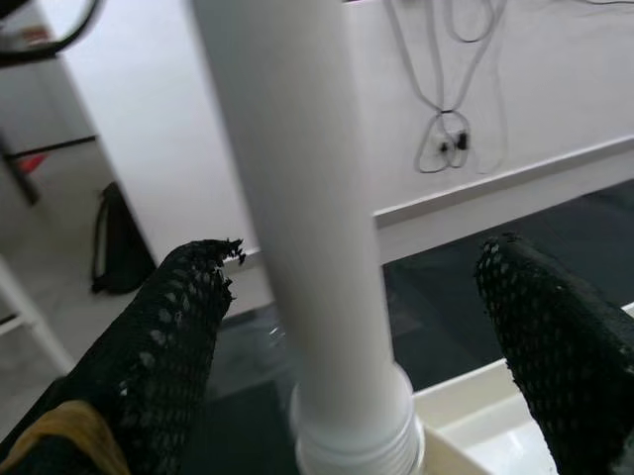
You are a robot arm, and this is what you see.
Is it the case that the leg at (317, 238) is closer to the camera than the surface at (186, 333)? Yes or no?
no
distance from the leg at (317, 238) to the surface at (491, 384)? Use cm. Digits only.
15.7
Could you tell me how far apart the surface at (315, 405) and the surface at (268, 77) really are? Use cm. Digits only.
10.4
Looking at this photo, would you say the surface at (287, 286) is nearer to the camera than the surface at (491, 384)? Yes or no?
yes
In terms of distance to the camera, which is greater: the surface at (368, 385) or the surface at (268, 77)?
surface at (368, 385)
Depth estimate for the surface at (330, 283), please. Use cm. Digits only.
10.5
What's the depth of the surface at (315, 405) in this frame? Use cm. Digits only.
13.5
